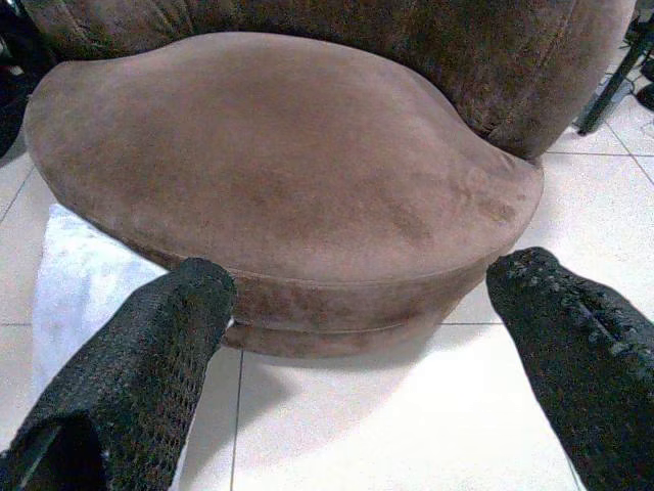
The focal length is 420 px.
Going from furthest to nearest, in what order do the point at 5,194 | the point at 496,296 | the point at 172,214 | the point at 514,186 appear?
the point at 5,194 → the point at 514,186 → the point at 172,214 → the point at 496,296

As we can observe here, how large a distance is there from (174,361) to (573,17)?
59.3cm

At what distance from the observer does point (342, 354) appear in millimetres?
671

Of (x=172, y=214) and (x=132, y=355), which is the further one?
(x=172, y=214)

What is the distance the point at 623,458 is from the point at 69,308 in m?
0.525

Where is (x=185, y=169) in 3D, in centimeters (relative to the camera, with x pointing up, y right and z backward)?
(8.5, -16.9, -49.5)

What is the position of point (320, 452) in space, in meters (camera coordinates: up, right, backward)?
(-0.345, -0.010, -0.668)

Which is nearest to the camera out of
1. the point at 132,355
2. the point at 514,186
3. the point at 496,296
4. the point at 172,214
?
the point at 132,355

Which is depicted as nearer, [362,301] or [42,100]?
[362,301]

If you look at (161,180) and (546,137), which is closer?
(161,180)

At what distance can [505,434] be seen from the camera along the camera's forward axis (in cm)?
70.8

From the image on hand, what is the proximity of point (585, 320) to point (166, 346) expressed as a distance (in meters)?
0.071

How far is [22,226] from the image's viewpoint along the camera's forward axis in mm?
923

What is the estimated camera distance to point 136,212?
483 millimetres

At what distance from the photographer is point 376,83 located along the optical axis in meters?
0.659

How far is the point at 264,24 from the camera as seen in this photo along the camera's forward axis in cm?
76.6

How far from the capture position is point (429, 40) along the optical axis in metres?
0.682

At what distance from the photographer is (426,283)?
50.1 centimetres

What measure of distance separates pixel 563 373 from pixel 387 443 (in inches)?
27.16

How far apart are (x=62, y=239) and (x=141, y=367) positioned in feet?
1.703

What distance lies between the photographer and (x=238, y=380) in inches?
28.86

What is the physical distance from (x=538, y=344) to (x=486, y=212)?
473mm

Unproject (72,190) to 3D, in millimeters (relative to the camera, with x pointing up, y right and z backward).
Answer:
(61, -317, -513)
